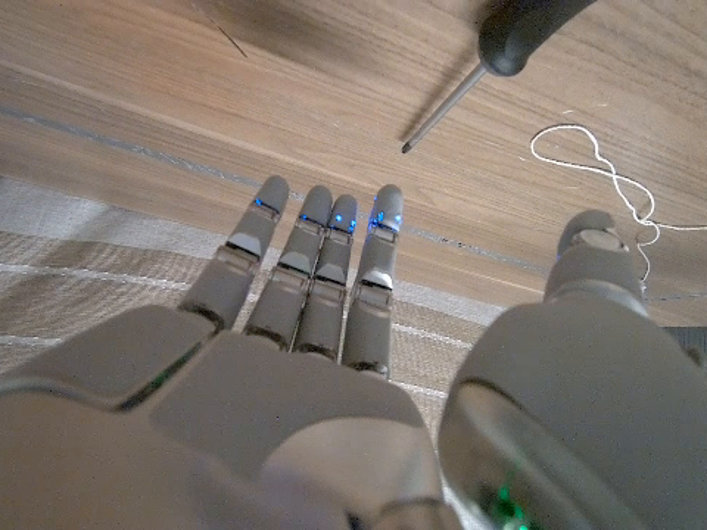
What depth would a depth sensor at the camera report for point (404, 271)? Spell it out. sixty-four centimetres
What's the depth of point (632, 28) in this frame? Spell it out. sixteen centimetres
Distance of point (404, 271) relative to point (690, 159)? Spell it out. forty-four centimetres
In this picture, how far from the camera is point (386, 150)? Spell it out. twenty-nine centimetres
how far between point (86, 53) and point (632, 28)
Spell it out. thirty-four centimetres
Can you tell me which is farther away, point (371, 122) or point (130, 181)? point (130, 181)
